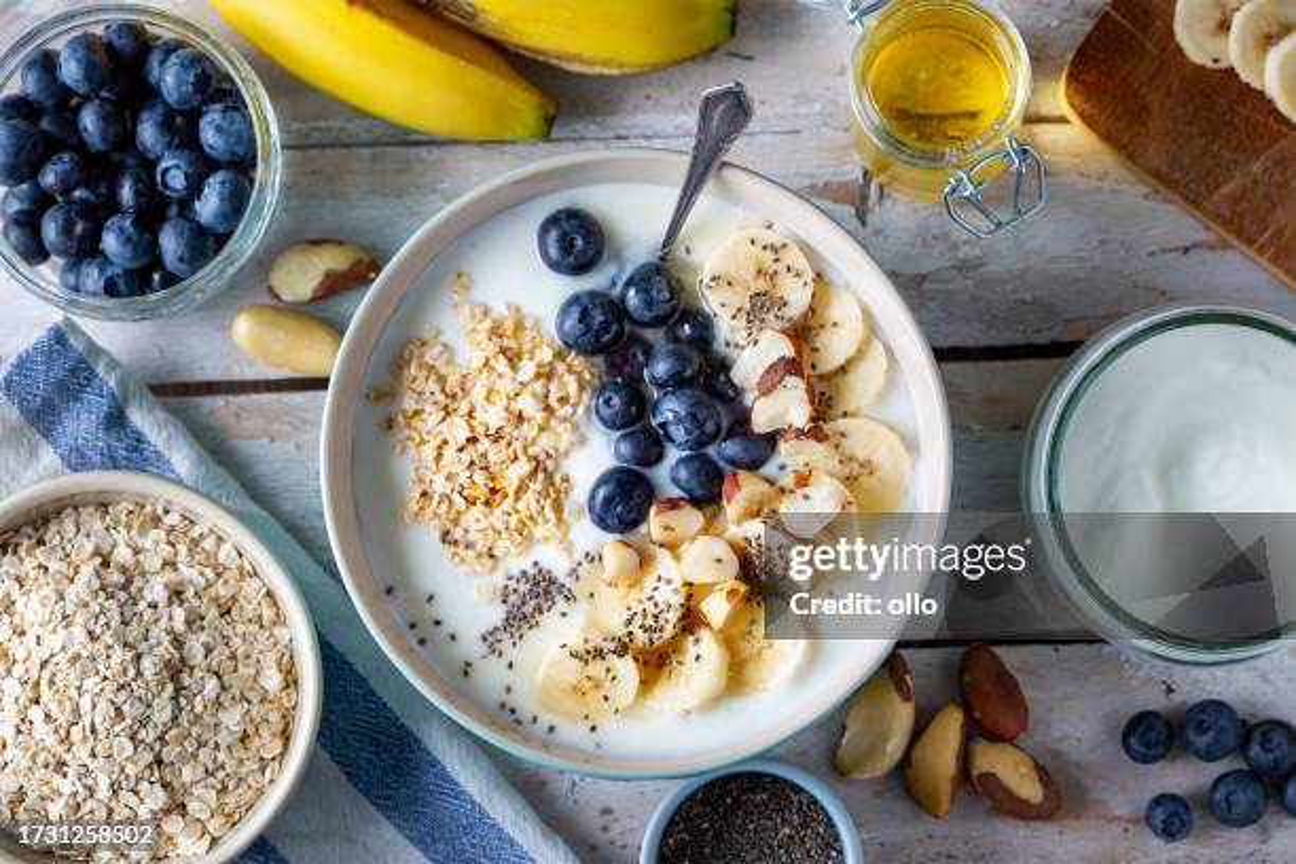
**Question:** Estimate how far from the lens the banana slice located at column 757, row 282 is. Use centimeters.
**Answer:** It's roughly 62.5 cm from the lens.

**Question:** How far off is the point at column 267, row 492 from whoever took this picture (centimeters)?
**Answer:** Maybe 67.4 cm.

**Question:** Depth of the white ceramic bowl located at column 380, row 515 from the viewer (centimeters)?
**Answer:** 63.9 cm from the camera.

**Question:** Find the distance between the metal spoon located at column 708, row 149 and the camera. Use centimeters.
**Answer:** Around 61.1 cm.

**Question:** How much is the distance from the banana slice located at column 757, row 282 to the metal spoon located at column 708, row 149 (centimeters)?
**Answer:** It comes to 4.1 cm.

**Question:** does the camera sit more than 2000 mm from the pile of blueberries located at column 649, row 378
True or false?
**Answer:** false

